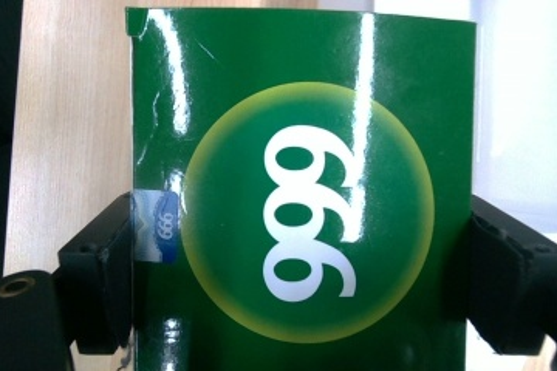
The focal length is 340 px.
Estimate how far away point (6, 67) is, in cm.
34.4
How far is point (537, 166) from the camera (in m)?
0.315
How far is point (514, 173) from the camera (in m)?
0.312
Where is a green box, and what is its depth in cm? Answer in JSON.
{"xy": [304, 105], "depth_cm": 7.5}
